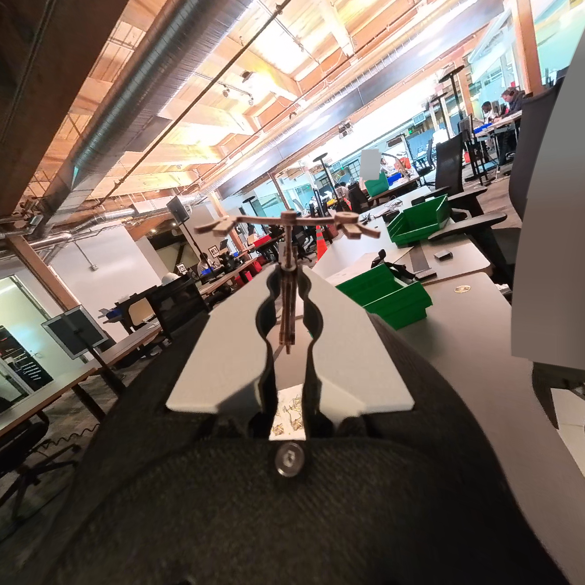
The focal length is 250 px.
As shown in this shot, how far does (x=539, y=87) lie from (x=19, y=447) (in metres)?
8.396

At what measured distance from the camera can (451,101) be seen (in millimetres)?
4922

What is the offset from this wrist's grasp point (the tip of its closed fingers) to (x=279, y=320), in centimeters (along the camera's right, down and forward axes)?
(-5.1, 12.7, 81.1)

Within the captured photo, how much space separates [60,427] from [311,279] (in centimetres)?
468.2

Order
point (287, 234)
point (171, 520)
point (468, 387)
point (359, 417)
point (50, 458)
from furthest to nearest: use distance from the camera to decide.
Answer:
point (50, 458) > point (468, 387) > point (287, 234) > point (359, 417) > point (171, 520)

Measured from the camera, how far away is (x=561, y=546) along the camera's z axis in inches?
8.62

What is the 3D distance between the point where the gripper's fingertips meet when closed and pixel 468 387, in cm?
40.0

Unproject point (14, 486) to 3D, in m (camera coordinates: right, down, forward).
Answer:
(-2.144, 1.498, 1.893)

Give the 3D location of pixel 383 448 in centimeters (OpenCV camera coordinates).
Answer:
(1.9, 3.3, 5.2)

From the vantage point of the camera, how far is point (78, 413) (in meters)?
3.354

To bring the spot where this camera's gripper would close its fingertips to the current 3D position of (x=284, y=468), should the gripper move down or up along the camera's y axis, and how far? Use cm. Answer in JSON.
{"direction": "down", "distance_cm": 5.1}

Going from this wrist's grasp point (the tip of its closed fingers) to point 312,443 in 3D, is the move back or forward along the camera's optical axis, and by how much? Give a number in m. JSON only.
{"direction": "back", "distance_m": 0.099}

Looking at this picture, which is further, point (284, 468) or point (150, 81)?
point (150, 81)

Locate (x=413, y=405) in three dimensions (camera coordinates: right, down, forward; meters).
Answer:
(0.032, 0.030, 0.064)

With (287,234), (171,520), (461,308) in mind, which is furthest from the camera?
(461,308)

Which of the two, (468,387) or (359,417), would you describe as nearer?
(359,417)

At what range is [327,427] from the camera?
37.9 cm

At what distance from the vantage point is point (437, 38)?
14.873 ft

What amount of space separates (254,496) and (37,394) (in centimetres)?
284.5

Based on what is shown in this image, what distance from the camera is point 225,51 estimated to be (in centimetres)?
315.3

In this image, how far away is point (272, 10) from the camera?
10.779 feet

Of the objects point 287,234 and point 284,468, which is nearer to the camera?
point 284,468

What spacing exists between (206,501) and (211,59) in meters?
4.234

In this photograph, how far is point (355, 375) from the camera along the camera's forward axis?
0.072 metres

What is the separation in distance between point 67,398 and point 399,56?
8.958 meters

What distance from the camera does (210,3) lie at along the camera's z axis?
1.812 m

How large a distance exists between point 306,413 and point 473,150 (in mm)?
5770
